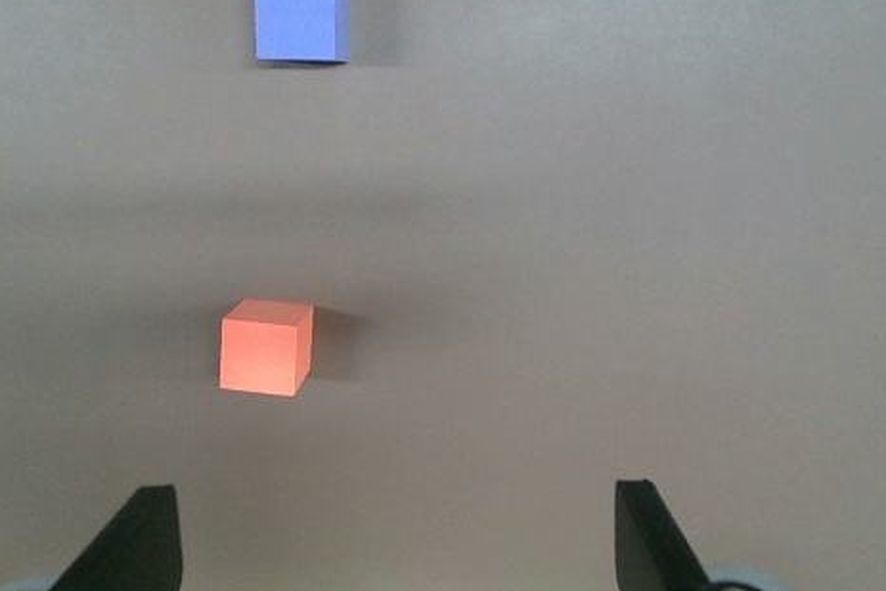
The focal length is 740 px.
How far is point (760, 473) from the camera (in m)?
0.661
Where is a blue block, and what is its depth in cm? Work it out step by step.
Position in the image: (299, 10)
Endpoints: (255, 19), (347, 19)
Apparent span = 347 - 255 = 92 px
Real span ≈ 6.8 cm
Depth = focal length × real span / apparent span = 740 × 6.8 / 92 = 54.7 cm
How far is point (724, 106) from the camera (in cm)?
60.1
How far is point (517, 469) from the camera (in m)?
0.671
